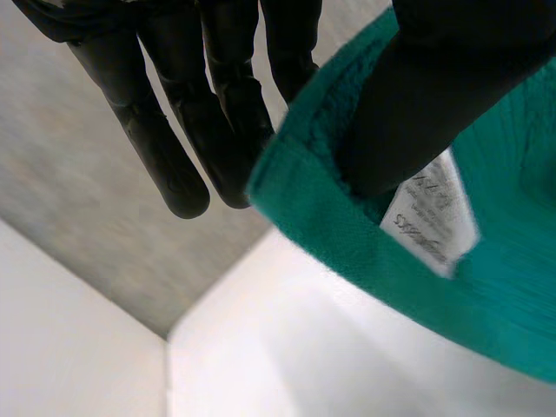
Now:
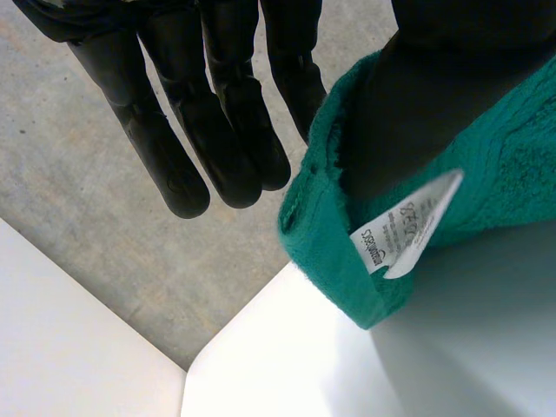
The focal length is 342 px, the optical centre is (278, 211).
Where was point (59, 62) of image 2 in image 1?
[34, 45]
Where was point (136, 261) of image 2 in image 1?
[117, 244]
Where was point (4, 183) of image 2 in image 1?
out of view
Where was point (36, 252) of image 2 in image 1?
[18, 236]
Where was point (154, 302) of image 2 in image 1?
[134, 280]
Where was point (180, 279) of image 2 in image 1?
[159, 259]
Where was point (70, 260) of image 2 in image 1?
[51, 243]
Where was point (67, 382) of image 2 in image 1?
[73, 357]
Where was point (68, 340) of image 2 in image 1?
[65, 320]
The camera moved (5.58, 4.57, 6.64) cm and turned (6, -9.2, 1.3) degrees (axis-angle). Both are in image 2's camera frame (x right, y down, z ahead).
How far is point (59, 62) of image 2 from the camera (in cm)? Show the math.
In image 1: (34, 45)
Lens distortion: small
With the camera's turn undone = (34, 45) rotated by (-6, 9.2, -1.3) degrees = (114, 104)
Disparity in x = 114 - 59 = 55 px
Pixels from centre = 114 - 278 = -164 px
Depth = (focal length * move right - pixels from centre * move ahead) / disparity = (342 * 5.58 - (-164) * 6.64) / 55 = (1908.36 - (-1088.96)) / 55 = 2997.32 / 55 = 54.5 cm
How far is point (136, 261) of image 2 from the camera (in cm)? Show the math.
In image 1: (117, 244)
Lens distortion: small
With the camera's turn undone = (117, 244) rotated by (-6, 9.2, -1.3) degrees = (179, 281)
Disparity in x = 179 - 136 = 43 px
Pixels from centre = 179 - 278 = -99 px
Depth = (focal length * move right - pixels from centre * move ahead) / disparity = (342 * 5.58 - (-99) * 6.64) / 43 = (1908.36 - (-657.36)) / 43 = 2565.72 / 43 = 59.7 cm
